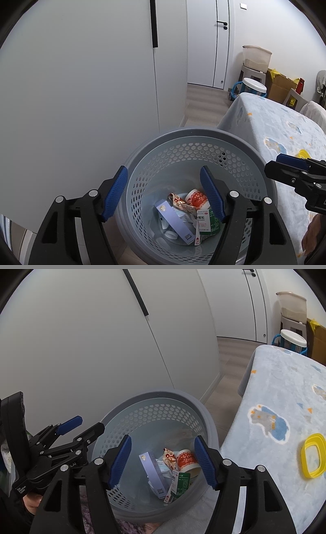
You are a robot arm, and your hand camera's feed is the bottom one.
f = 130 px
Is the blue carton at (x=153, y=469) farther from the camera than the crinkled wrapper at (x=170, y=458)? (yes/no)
No.
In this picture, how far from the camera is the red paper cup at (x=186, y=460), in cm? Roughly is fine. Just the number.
34
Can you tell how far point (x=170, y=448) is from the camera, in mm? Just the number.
411
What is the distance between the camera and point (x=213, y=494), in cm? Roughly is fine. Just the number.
12
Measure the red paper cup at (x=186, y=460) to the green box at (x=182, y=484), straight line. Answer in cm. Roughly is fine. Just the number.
8
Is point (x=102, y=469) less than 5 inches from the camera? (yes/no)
Yes.
